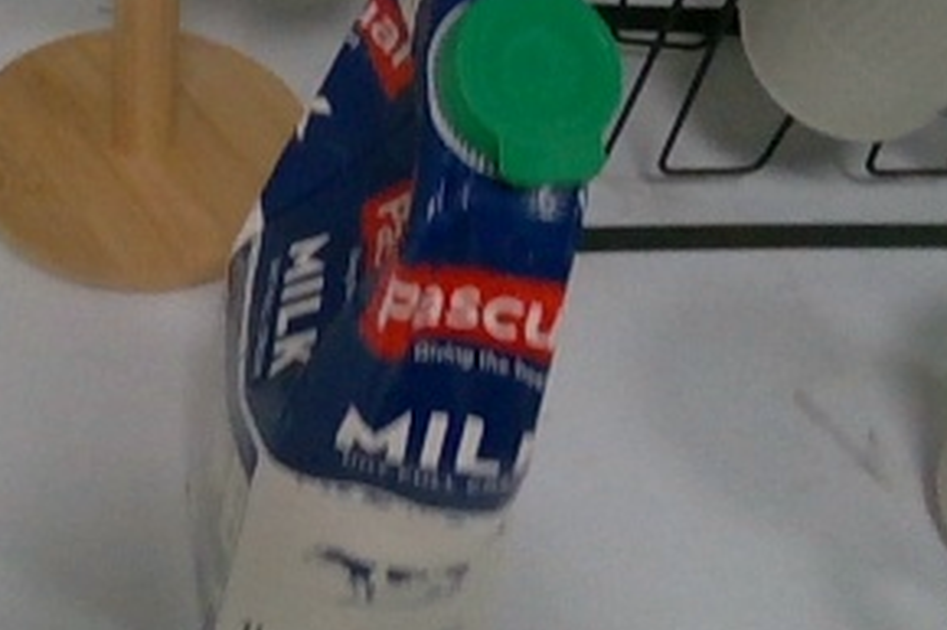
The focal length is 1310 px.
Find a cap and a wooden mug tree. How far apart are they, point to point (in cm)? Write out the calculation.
Cap: at (527, 60), depth ≈ 21.2 cm
Wooden mug tree: at (122, 148), depth ≈ 45.9 cm
Offset across the image ≈ 9.6 cm
Depth offset = 45.9 − 21.2 = 24.7 cm
Distance = √(offset across the image² + depth offset²) = √(9.6² + 24.7²) = 26.5 cm
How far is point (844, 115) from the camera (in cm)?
42.6
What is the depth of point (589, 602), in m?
0.382
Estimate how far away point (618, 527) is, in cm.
39.9
